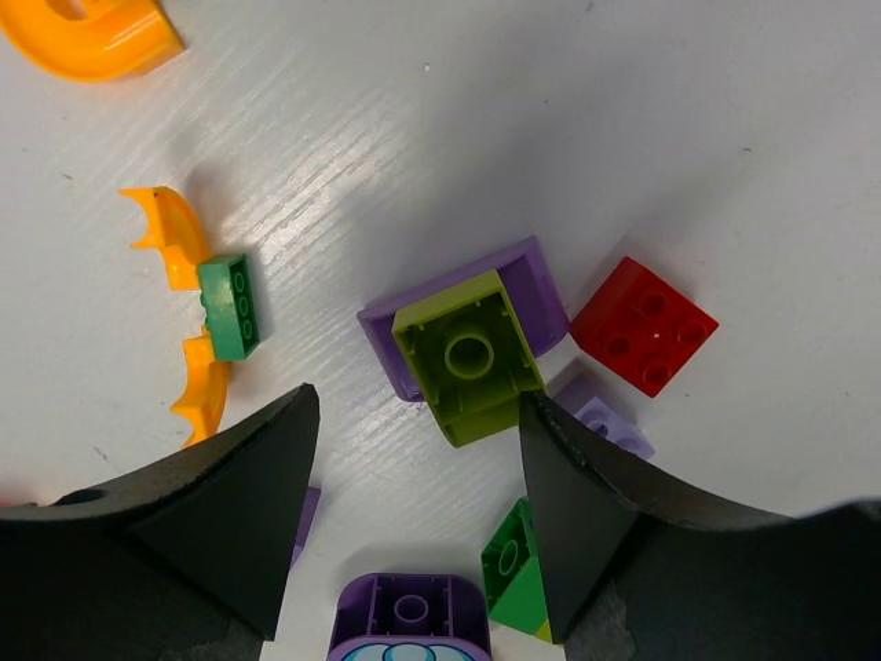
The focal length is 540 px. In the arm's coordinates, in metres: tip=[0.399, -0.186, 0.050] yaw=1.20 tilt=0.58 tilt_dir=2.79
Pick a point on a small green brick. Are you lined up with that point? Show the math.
Small green brick: at (231, 307)
Going straight down, the gripper lands at: (418, 388)
Offset right in the picture ≈ -0.059 m
Offset up in the picture ≈ 0.019 m
Picture right, in the arm's axes = (cos(yaw), sin(yaw)) = (cos(1.20), sin(1.20)) = (0.362, 0.932)
Picture up, in the arm's axes = (-sin(yaw), cos(yaw)) = (-0.932, 0.362)
Move = offset right × picture right + offset up × picture up = -0.059 × (0.362, 0.932) + 0.019 × (-0.932, 0.362) = (-0.039, -0.048) m
Target = tip + move = (0.399, -0.186) + (-0.039, -0.048) = (0.360, -0.234) m
Length of the move = √((-0.039)² + (-0.048)²) = 0.062 m
Lined up (within 0.02 m)? 0.062 ≥ 0.02, so no
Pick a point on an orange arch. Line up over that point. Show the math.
Orange arch: at (97, 30)
Going straight down, the gripper lands at: (418, 388)
Offset right in the picture ≈ -0.090 m
Offset up in the picture ≈ 0.097 m
Picture right, in the arm's axes = (cos(yaw), sin(yaw)) = (cos(1.20), sin(1.20)) = (0.362, 0.932)
Picture up, in the arm's axes = (-sin(yaw), cos(yaw)) = (-0.932, 0.362)
Move = offset right × picture right + offset up × picture up = -0.090 × (0.362, 0.932) + 0.097 × (-0.932, 0.362) = (-0.123, -0.049) m
Target = tip + move = (0.399, -0.186) + (-0.123, -0.049) = (0.276, -0.235) m
Length of the move = √((-0.123)² + (-0.049)²) = 0.132 m
Lined up before the move (within 0.02 m)? 0.132 ≥ 0.02, so no
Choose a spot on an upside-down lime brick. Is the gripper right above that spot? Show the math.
Upside-down lime brick: at (468, 355)
Going straight down, the gripper lands at: (418, 388)
Offset right in the picture ≈ 0.014 m
Offset up in the picture ≈ 0.008 m
Picture right, in the arm's axes = (cos(yaw), sin(yaw)) = (cos(1.20), sin(1.20)) = (0.362, 0.932)
Picture up, in the arm's axes = (-sin(yaw), cos(yaw)) = (-0.932, 0.362)
Move = offset right × picture right + offset up × picture up = 0.014 × (0.362, 0.932) + 0.008 × (-0.932, 0.362) = (-0.002, 0.016) m
Target = tip + move = (0.399, -0.186) + (-0.002, 0.016) = (0.397, -0.170) m
Length of the move = √((-0.002)² + 0.016²) = 0.016 m
Lined up (within 0.02 m)? 0.016 < 0.02, so yes
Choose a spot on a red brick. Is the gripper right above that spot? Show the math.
Red brick: at (644, 325)
Going straight down, the gripper lands at: (418, 388)
Offset right in the picture ≈ 0.069 m
Offset up in the picture ≈ 0.015 m
Picture right, in the arm's axes = (cos(yaw), sin(yaw)) = (cos(1.20), sin(1.20)) = (0.362, 0.932)
Picture up, in the arm's axes = (-sin(yaw), cos(yaw)) = (-0.932, 0.362)
Move = offset right × picture right + offset up × picture up = 0.069 × (0.362, 0.932) + 0.015 × (-0.932, 0.362) = (0.011, 0.070) m
Target = tip + move = (0.399, -0.186) + (0.011, 0.070) = (0.410, -0.116) m
Length of the move = √(0.011² + 0.070²) = 0.071 m
Lined up (within 0.02 m)? 0.071 ≥ 0.02, so no
